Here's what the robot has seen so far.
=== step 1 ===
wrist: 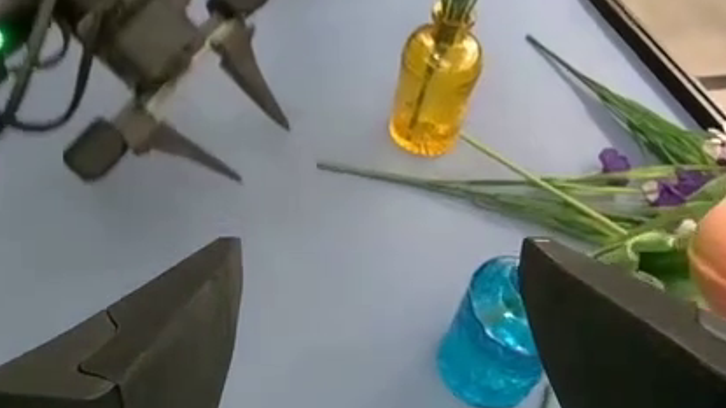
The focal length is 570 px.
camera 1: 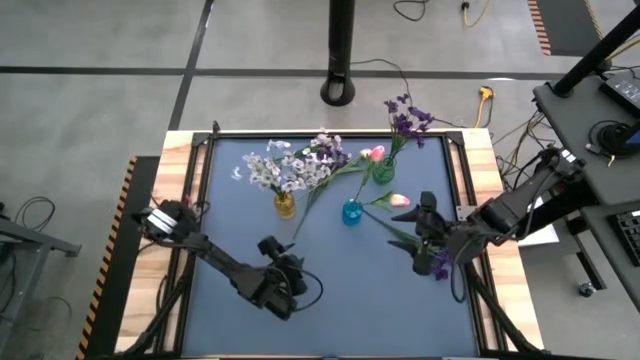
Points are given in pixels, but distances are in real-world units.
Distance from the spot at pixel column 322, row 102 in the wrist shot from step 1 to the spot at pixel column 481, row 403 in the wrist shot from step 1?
30cm
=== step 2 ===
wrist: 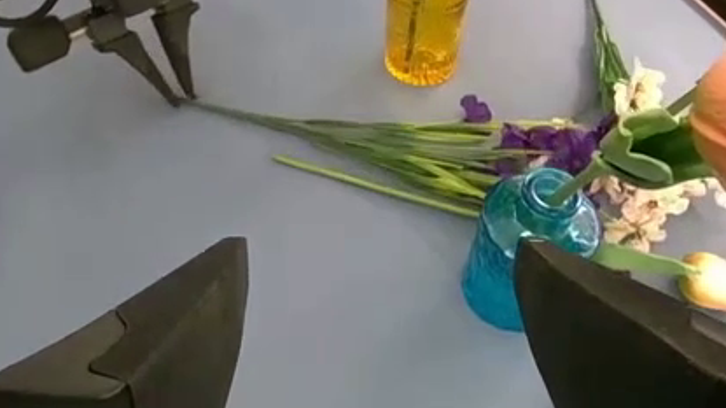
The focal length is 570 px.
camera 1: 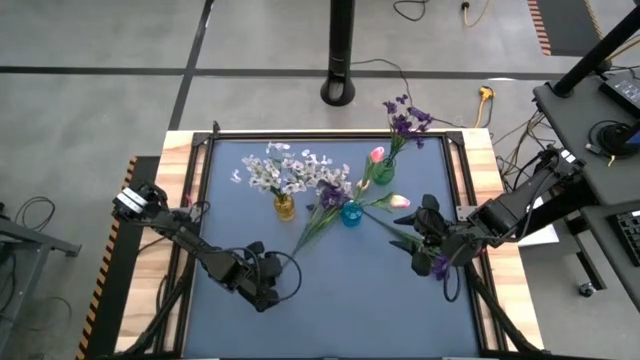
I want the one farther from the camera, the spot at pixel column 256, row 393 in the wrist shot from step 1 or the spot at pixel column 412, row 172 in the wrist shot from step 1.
The spot at pixel column 412, row 172 in the wrist shot from step 1
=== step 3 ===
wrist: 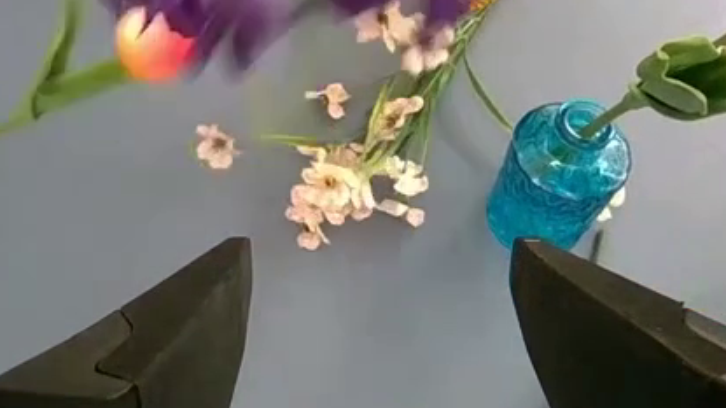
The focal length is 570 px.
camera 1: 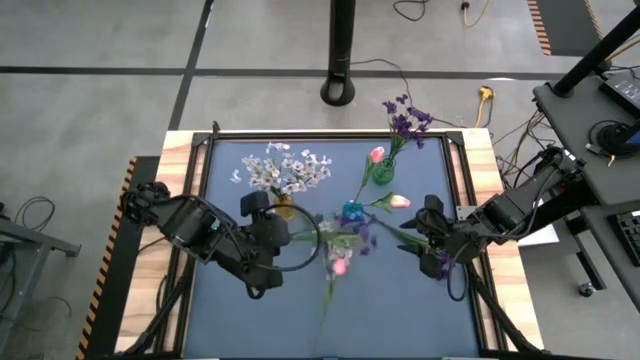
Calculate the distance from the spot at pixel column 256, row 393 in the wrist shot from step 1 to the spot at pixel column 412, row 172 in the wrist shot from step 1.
22cm
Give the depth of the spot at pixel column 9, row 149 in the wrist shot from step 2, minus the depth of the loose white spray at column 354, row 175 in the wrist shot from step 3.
8cm
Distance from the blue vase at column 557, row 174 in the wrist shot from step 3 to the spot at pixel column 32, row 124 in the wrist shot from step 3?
38cm
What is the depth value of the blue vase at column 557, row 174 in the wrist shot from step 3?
30cm
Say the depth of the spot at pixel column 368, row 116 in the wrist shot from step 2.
46cm
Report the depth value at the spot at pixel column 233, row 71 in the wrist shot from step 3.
44cm
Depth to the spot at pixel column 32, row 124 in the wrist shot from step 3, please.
42cm
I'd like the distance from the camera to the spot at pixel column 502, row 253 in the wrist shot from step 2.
30cm
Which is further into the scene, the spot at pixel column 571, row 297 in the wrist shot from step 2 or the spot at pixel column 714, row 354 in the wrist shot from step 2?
The spot at pixel column 571, row 297 in the wrist shot from step 2
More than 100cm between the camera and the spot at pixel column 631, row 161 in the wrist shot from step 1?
No
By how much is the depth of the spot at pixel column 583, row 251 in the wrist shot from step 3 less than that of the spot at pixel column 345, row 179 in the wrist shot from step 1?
10cm
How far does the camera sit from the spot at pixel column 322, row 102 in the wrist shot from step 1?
53cm
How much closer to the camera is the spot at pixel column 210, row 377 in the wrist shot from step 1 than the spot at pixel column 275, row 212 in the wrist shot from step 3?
30cm
